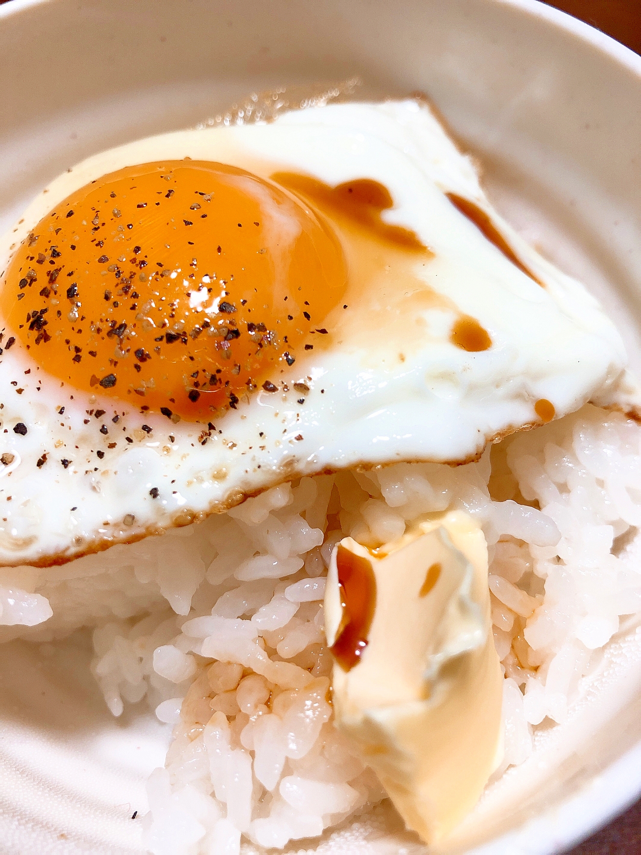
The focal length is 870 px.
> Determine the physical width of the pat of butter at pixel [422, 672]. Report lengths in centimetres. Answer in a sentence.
Edge to edge, the pat of butter at pixel [422, 672] spans 1.8 centimetres.
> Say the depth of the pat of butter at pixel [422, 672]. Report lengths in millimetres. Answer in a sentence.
The pat of butter at pixel [422, 672] appears at a camera distance of 92 millimetres.
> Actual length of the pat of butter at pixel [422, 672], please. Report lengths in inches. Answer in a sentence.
The longest measurement of the pat of butter at pixel [422, 672] is around 1.3 inches.
